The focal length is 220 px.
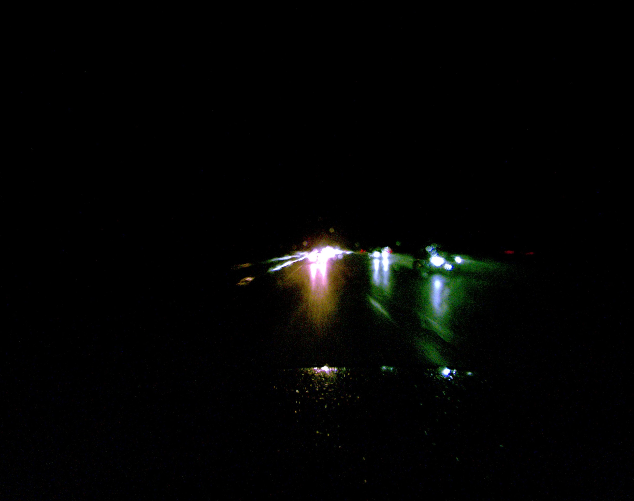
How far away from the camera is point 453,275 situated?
12620 mm

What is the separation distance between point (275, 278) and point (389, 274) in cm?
724

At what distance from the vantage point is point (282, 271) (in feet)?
61.0

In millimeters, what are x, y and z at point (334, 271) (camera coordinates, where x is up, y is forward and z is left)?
(-1606, 17412, -1366)

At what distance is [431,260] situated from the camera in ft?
50.0

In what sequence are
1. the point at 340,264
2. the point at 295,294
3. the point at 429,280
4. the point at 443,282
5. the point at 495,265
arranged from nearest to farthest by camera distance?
the point at 295,294, the point at 443,282, the point at 429,280, the point at 495,265, the point at 340,264

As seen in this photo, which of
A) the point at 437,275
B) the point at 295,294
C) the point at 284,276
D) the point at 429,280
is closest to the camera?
the point at 295,294

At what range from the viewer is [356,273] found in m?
15.3

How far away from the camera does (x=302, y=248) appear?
250ft

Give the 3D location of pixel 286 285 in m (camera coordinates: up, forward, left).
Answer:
(-1.73, 11.19, 1.55)

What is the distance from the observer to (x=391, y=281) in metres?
11.1

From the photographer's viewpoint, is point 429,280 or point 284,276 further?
point 284,276

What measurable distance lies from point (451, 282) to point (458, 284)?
1.86 feet

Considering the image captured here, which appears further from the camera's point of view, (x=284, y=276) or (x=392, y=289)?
(x=284, y=276)

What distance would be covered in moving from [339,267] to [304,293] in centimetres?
1254

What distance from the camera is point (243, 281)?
43.9ft

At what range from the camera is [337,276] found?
45.9ft

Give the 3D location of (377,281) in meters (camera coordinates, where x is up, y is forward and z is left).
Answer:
(-1.58, 11.47, -3.12)

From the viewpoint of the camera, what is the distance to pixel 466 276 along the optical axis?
39.8 ft

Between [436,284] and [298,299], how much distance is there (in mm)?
6309

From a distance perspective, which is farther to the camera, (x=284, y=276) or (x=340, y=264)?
(x=340, y=264)

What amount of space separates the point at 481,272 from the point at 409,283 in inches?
271

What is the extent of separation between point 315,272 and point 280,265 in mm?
9332
